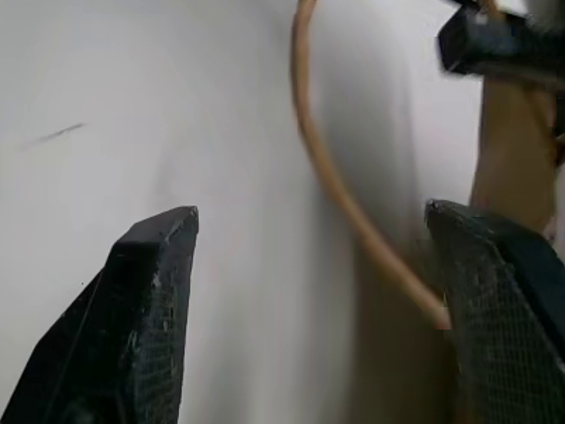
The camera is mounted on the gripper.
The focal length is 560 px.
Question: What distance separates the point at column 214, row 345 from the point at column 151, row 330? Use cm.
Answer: 9.7

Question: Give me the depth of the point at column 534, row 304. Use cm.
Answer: 6.8

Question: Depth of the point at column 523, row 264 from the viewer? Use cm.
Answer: 7.4

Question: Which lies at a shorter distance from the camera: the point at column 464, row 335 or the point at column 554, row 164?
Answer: point at column 464, row 335

